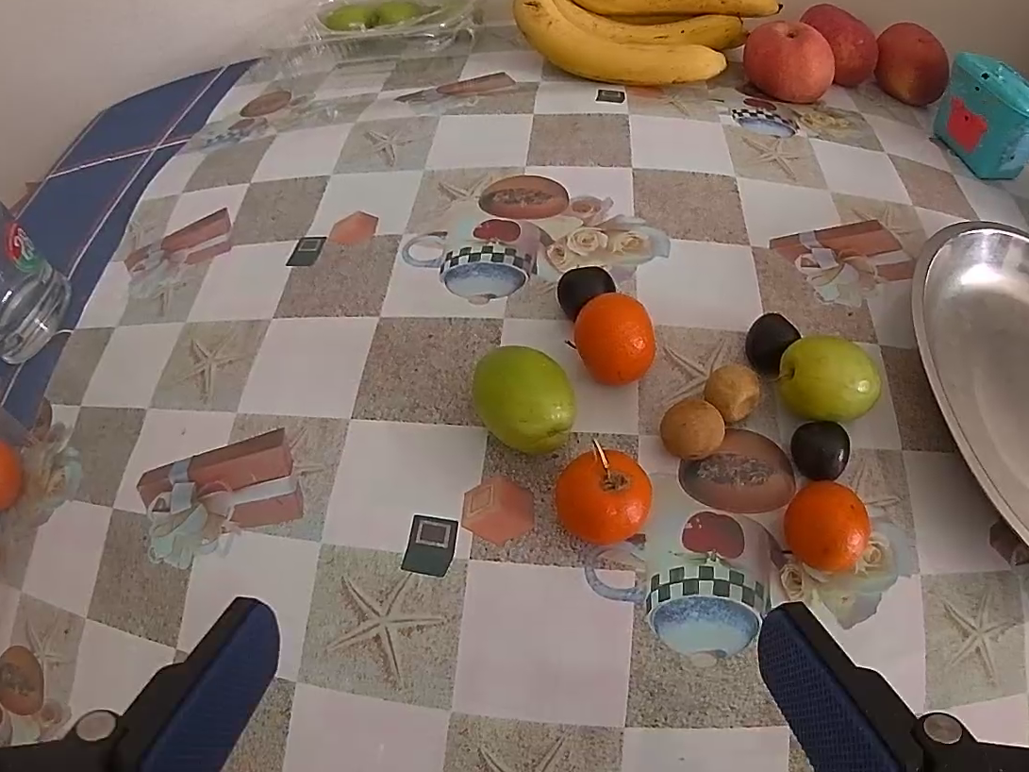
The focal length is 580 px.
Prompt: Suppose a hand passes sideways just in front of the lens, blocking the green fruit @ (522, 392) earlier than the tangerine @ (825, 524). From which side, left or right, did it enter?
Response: Left

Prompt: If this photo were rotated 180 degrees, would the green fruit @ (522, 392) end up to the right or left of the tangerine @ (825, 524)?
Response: Right

